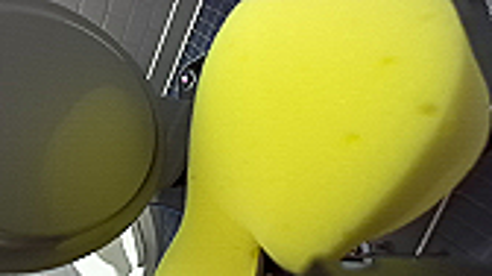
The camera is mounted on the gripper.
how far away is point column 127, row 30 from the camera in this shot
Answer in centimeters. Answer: 105.5 centimeters
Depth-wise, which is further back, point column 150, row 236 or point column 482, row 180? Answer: point column 150, row 236
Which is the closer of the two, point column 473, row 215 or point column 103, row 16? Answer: point column 473, row 215
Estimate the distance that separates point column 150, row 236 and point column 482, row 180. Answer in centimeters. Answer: 64.3 centimeters
